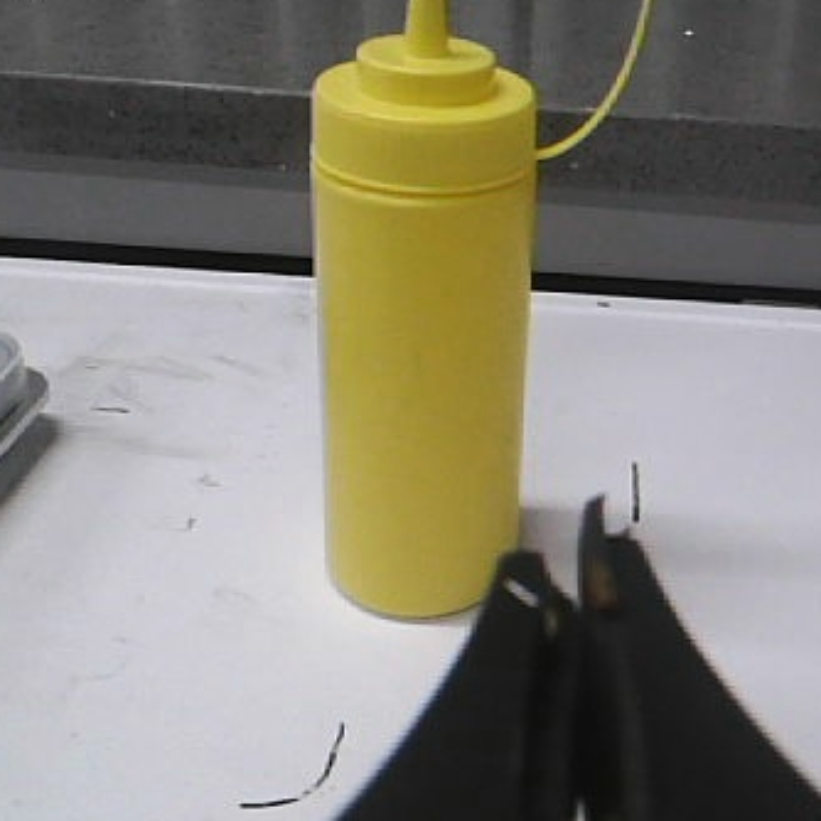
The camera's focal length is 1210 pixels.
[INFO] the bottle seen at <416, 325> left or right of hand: left
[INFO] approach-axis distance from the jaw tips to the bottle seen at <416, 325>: 20.8 centimetres
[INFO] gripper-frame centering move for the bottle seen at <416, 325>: left by 4.1 centimetres, down by 4.9 centimetres
